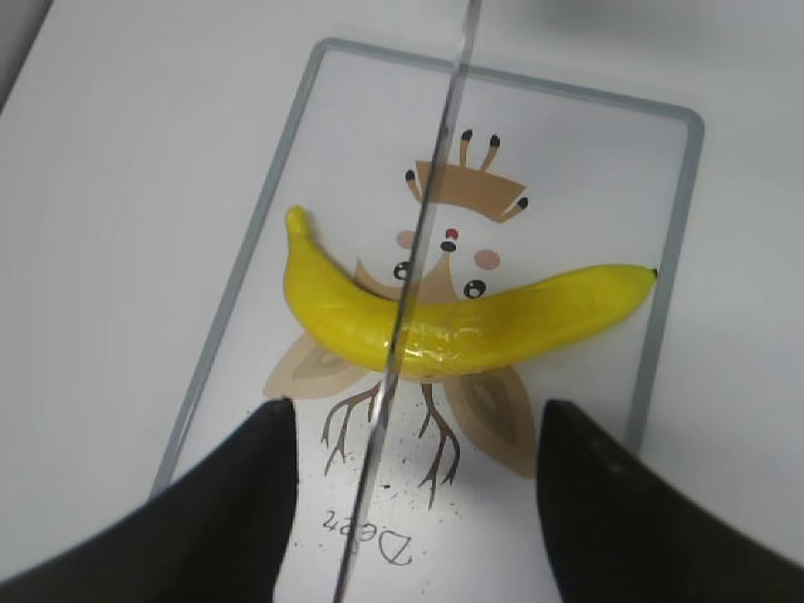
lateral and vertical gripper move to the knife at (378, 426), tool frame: 0.7 in left, then 4.1 in down
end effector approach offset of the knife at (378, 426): 6.5 in
